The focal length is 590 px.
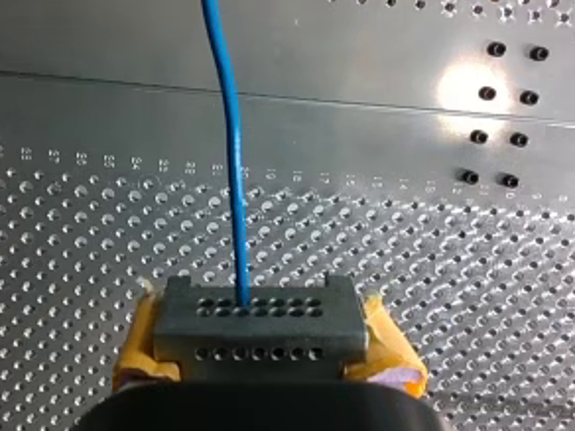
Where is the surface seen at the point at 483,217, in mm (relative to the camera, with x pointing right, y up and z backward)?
(148, -2, -462)

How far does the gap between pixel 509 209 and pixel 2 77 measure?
38.1 centimetres

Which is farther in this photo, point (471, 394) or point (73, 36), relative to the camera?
point (471, 394)

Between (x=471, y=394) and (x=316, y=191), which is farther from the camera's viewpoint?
(x=471, y=394)

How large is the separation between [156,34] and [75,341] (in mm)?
248

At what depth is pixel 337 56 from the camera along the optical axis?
421 millimetres

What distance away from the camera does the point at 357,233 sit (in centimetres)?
45.8

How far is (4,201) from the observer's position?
43.3 cm

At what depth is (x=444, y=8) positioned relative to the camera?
1.372ft

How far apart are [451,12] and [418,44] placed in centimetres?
2.9

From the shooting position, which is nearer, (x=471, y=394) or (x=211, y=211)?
(x=211, y=211)

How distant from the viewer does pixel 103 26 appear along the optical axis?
40.4 cm

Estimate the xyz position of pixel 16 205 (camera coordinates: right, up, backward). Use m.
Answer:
(-0.203, 0.007, -0.434)

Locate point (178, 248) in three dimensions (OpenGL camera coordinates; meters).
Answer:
(-0.084, -0.026, -0.452)

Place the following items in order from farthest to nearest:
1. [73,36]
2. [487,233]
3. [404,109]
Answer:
[487,233], [404,109], [73,36]

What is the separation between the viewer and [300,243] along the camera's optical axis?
0.458 metres

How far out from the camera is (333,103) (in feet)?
1.416

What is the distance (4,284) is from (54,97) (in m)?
0.154

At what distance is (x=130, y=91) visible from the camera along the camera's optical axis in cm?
41.8

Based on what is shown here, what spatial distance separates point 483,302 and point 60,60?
1.208 feet

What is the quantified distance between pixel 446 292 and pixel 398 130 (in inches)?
5.34

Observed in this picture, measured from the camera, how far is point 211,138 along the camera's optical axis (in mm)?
431

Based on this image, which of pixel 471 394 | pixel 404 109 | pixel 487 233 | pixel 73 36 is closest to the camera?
pixel 73 36
